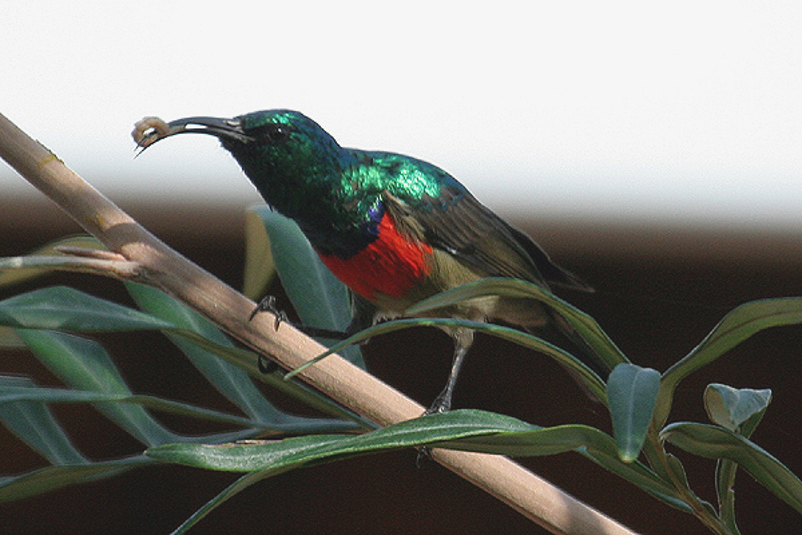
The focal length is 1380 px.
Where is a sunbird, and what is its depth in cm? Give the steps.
Pixel: (386, 226)
Edge pixels: (150, 118), (599, 367)
Apparent size = √((599 − 150)² + (367 − 118)²) = 513 px
Physical size ≈ 11.5 cm
Distance from the camera = focal length × physical size / apparent size = 1380 × 11.5 / 513 = 30.9 cm
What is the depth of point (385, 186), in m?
0.313
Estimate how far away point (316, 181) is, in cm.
29.4
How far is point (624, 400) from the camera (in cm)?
19.3
